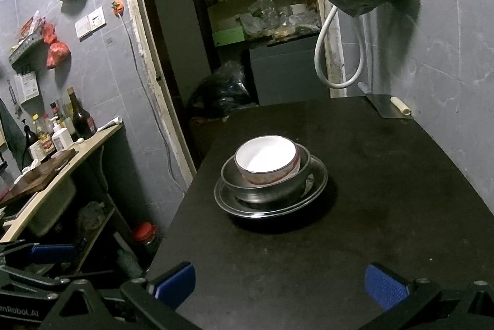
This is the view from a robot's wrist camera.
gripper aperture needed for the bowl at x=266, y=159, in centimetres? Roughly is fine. 9
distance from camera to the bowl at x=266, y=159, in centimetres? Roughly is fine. 36
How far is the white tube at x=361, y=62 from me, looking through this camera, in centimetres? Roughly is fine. 82
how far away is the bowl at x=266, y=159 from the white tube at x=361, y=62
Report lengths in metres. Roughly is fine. 0.69
